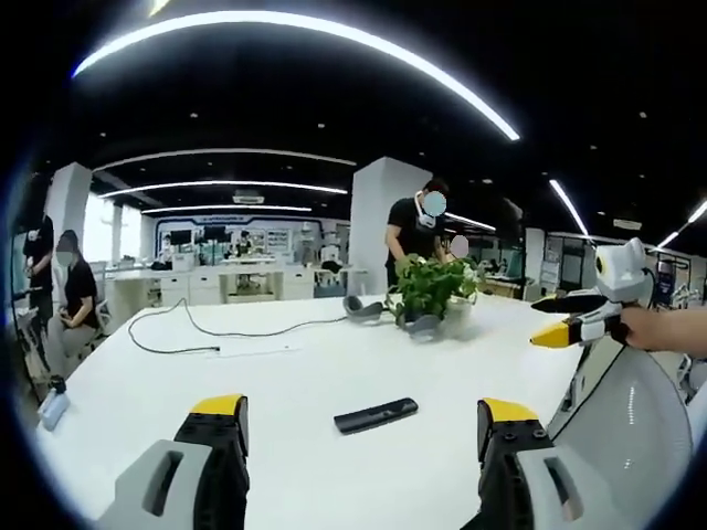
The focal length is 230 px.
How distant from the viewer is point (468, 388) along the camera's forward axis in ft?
1.44

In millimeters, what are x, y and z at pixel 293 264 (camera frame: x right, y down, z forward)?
(-1093, -327, 3320)

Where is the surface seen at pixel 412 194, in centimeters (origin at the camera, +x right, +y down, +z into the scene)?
(70.6, -143.2, 340.2)

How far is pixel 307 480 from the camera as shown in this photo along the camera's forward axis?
21.1 centimetres

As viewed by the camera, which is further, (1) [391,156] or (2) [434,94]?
(1) [391,156]

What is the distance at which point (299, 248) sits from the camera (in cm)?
348.1

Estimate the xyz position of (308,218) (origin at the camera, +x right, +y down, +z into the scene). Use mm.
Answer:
(-1427, -1670, 5395)

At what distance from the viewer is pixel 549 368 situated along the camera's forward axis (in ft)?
1.55

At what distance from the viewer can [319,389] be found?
1.419 feet

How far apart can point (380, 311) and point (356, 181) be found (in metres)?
3.64

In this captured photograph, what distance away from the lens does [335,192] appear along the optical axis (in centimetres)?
514.4

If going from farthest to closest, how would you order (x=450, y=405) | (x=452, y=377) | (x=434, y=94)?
1. (x=434, y=94)
2. (x=452, y=377)
3. (x=450, y=405)

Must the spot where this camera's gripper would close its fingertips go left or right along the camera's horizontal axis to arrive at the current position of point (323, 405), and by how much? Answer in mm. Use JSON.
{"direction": "left", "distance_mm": 78}

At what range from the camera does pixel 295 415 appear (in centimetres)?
34.2

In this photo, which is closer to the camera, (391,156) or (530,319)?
(530,319)

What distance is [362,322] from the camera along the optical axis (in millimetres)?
882

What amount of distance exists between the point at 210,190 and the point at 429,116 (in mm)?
4812

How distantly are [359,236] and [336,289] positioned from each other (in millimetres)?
972

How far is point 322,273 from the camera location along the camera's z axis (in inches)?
119.41

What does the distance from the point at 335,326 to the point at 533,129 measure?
2737 mm

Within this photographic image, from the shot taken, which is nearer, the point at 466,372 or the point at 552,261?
the point at 466,372

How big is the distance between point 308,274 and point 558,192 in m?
4.10

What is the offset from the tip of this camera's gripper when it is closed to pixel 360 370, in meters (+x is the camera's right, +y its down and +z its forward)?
(-0.013, 0.145, 0.397)

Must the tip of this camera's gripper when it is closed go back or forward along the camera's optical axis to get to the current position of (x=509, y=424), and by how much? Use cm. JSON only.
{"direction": "back", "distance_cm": 5.1}

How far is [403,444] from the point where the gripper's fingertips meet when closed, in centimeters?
25.6

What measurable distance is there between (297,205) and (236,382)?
5.45 meters

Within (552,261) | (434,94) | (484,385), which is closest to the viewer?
(484,385)
